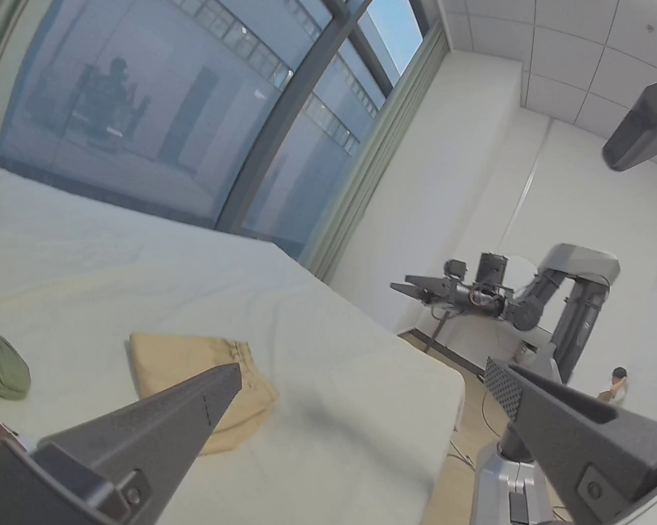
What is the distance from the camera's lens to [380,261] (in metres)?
2.247

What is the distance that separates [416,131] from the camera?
2128mm

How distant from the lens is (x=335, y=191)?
213.8cm

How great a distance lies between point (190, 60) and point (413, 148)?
1871 millimetres

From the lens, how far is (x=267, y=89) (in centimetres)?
135.9

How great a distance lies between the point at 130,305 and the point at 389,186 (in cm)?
212.1

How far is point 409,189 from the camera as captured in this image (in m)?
2.154

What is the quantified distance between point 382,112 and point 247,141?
1.119 meters

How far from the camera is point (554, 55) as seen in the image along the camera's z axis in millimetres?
1284

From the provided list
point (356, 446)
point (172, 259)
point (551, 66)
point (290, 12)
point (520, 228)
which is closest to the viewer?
point (356, 446)

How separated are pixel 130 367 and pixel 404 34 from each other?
278.6 cm

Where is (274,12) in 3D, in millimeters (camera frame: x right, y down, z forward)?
(-342, -1373, 1068)

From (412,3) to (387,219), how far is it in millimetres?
2030

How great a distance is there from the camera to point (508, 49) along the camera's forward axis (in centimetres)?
156.0

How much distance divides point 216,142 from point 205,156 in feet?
0.327

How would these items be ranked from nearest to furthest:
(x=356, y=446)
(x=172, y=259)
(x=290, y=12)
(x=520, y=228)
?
(x=356, y=446) < (x=172, y=259) < (x=290, y=12) < (x=520, y=228)

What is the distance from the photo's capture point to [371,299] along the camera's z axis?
226.4 cm

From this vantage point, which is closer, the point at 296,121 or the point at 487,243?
the point at 296,121

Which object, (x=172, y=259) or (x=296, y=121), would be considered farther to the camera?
(x=296, y=121)

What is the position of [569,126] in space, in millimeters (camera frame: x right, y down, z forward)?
(2644, -1458, 1926)

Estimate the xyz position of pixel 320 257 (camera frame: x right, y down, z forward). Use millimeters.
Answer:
(-63, -41, 2162)

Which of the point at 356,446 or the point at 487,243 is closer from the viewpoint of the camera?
the point at 356,446

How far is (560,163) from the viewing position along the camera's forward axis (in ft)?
6.607
